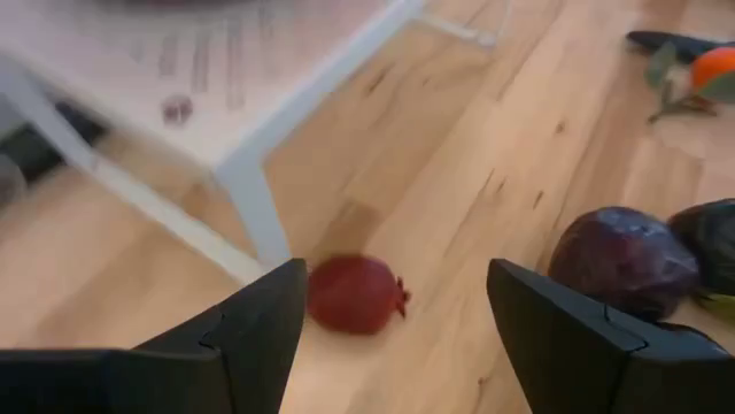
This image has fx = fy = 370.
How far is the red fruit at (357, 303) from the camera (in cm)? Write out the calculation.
Real span ≈ 3.6 cm
Endpoints: (355, 332), (362, 256)
Span in pixels = sqrt((362 - 355)^2 + (332 - 256)^2) = 76 px
Distance from the camera = focal length * real span / span in pixels = 370 * 3.6 / 76 = 17.5 cm
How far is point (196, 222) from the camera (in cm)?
23.7
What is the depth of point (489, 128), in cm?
28.8
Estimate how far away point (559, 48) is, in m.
0.348
